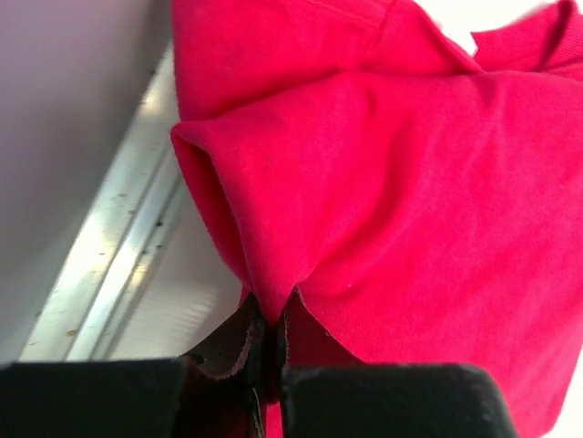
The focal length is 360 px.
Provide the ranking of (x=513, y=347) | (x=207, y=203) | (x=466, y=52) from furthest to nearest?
(x=513, y=347) → (x=466, y=52) → (x=207, y=203)

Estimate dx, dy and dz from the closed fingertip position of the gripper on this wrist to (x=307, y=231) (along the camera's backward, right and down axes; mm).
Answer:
(11, 12, -21)

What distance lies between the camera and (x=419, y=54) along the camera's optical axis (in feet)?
0.528

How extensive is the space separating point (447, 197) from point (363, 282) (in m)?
0.058

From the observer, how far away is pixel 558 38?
176mm

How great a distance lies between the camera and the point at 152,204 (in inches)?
5.60

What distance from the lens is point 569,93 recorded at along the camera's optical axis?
6.99 inches

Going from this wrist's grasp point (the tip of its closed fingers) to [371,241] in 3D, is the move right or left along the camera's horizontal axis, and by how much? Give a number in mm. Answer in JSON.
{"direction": "right", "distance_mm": 40}

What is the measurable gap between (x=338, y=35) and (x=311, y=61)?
0.053 feet

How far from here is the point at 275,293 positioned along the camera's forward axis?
11.6 centimetres

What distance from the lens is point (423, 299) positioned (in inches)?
6.66

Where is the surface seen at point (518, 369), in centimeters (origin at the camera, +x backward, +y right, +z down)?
(-20.1, 12.7, 8.4)

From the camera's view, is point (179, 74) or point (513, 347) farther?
point (513, 347)

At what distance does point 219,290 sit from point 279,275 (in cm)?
4.6

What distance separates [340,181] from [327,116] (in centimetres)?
2.7

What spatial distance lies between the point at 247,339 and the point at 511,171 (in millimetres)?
164

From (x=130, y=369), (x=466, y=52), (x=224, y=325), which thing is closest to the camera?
(x=130, y=369)

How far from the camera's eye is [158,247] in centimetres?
14.4

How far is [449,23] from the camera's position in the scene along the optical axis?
163 millimetres

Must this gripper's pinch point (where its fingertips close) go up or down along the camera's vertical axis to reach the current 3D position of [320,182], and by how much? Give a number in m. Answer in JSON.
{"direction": "up", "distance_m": 0.040}

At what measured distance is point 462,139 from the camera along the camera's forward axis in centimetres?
16.4

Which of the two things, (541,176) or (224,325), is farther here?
(541,176)

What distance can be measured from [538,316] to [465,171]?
0.103m

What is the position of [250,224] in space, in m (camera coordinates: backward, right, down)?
(-0.118, -0.015, 0.001)

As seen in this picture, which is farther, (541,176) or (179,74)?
(541,176)

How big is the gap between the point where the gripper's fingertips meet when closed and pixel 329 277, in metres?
0.022

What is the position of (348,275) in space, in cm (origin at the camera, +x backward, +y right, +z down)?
(-15.3, 2.2, 2.3)
